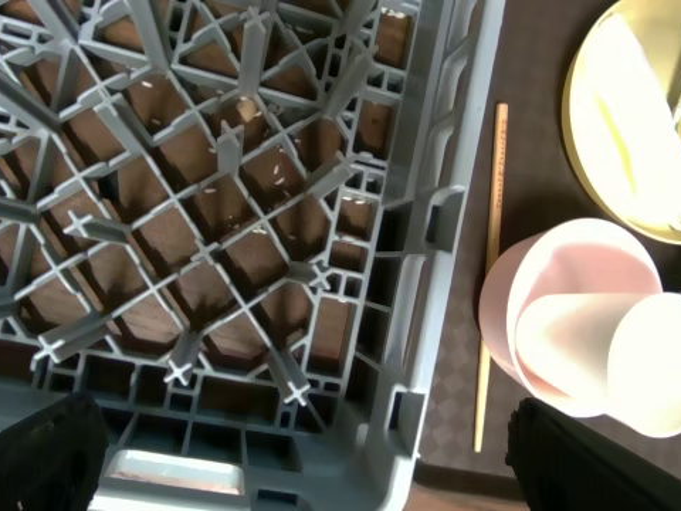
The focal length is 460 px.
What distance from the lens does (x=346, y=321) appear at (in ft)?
0.976

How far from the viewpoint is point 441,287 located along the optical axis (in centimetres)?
21.5

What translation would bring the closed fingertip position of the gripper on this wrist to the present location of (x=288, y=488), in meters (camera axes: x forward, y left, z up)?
(0.123, 0.017, -0.078)

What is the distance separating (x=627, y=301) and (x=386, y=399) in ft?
0.456

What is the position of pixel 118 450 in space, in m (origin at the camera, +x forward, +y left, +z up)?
(0.211, 0.106, -0.093)

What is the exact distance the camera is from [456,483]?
31.4cm

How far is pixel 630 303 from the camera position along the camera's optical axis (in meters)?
0.250

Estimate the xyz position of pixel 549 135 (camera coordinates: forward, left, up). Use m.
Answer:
(0.340, -0.149, 0.086)

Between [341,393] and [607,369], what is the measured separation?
144 millimetres

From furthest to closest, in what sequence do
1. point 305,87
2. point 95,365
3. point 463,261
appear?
point 463,261 → point 305,87 → point 95,365

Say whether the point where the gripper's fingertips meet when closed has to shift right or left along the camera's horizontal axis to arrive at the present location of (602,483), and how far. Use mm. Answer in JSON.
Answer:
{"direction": "right", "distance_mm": 47}

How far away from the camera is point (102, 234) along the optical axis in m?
0.207

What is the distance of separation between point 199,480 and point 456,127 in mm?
210

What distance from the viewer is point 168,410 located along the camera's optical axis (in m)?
0.261

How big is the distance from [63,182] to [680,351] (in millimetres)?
355

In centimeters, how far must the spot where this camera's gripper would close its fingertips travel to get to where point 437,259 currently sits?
13.5

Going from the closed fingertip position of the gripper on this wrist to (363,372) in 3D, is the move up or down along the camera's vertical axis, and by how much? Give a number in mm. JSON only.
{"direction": "down", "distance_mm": 38}

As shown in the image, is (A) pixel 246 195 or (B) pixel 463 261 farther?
(B) pixel 463 261

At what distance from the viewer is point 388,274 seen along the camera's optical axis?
0.284 metres

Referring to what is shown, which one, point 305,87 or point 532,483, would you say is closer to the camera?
point 532,483

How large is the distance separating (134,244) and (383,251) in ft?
0.489

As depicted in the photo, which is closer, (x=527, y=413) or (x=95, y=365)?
(x=527, y=413)

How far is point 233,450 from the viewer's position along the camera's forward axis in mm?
255

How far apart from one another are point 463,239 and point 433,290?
11.9 cm

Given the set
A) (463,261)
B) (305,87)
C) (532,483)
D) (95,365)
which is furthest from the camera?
(463,261)

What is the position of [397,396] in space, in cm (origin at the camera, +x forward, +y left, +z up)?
(22.7, -2.7, -6.9)

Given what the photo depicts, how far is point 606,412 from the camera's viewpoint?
25.6 cm
